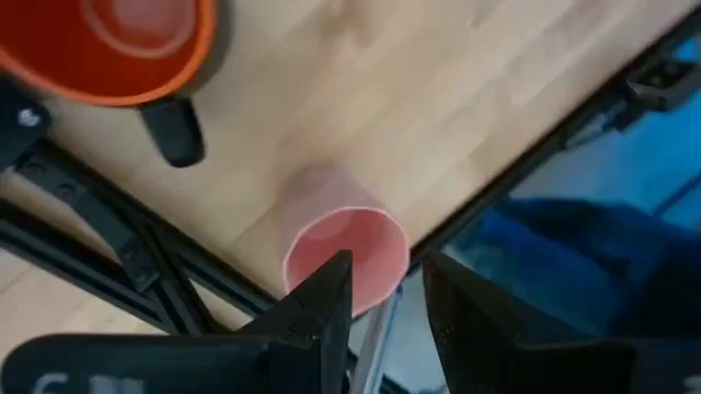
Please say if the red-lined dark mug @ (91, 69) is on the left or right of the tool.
Left.
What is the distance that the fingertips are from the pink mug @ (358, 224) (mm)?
Around 207 mm.
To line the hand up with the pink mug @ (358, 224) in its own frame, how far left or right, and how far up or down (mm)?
Left 6 mm, down 73 mm.
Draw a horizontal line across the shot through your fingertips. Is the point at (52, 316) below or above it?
Below.
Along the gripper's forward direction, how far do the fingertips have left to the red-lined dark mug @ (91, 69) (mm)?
Around 79 mm.
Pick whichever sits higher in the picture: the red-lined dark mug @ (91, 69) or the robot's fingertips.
The red-lined dark mug @ (91, 69).
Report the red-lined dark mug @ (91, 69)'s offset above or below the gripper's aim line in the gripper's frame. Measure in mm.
Up 57 mm.
